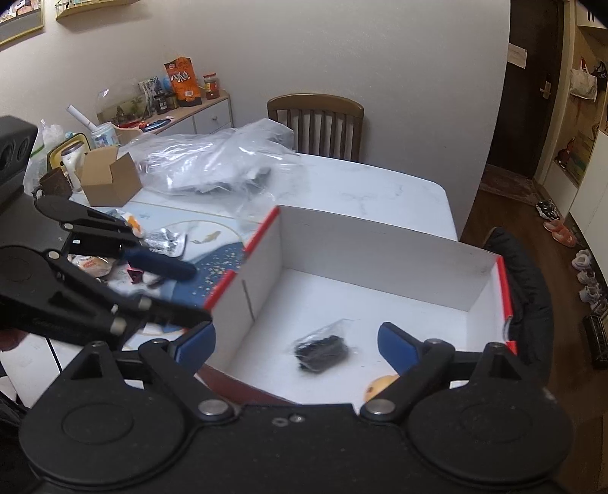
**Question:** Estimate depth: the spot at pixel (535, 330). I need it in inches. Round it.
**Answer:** 10 in, roughly.

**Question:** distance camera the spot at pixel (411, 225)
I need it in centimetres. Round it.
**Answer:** 48 cm or so.

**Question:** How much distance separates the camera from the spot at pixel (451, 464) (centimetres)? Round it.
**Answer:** The depth is 4 cm.

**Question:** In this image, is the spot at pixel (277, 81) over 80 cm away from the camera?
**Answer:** Yes

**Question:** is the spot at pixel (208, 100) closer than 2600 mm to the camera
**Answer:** Yes

